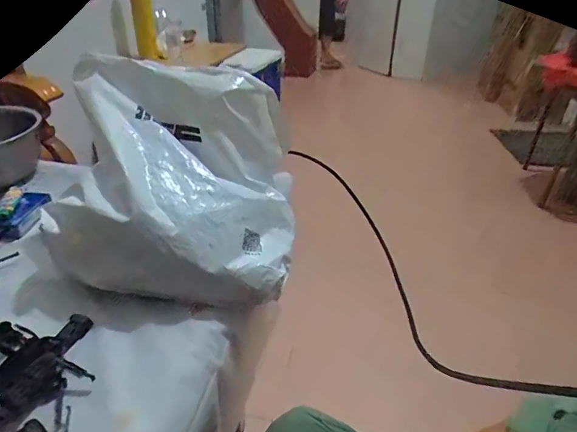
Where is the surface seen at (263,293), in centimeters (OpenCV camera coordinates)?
(-2.8, 8.8, 45.8)

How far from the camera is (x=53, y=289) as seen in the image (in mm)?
465

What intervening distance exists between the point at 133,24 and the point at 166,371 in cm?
184.5

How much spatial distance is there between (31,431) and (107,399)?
2.29 inches

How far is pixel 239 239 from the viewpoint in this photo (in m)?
0.463

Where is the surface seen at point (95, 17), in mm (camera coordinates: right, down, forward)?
(-843, -867, 1761)

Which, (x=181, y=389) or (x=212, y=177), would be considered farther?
(x=212, y=177)

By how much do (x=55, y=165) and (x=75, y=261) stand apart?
0.364 metres

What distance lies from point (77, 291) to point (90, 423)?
0.546 feet

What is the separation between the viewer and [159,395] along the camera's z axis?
367 mm

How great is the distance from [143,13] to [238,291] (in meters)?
1.797

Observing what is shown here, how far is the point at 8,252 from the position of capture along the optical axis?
1.693ft

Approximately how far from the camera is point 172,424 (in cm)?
35.1

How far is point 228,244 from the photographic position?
45.3cm

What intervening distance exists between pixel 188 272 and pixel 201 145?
0.178 metres

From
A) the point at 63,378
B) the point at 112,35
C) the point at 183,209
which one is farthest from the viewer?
the point at 112,35

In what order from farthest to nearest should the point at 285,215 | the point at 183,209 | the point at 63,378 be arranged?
the point at 285,215
the point at 183,209
the point at 63,378

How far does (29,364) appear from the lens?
1.221ft

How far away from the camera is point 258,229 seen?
489mm

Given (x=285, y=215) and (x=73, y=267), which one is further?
(x=285, y=215)

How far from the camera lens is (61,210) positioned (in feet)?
1.470

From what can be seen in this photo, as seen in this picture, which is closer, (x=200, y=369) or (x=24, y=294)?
(x=200, y=369)

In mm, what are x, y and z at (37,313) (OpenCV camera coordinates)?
(-272, 106, 438)
